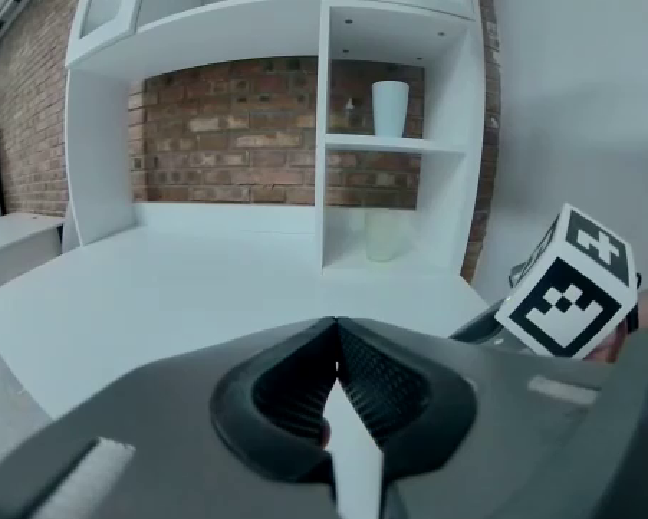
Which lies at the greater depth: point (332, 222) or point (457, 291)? Point (332, 222).
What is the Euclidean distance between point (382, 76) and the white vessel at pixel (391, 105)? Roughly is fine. 28 centimeters.
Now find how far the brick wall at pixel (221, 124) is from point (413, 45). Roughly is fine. 60 centimeters.
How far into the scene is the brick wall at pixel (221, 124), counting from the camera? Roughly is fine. 58 centimeters.
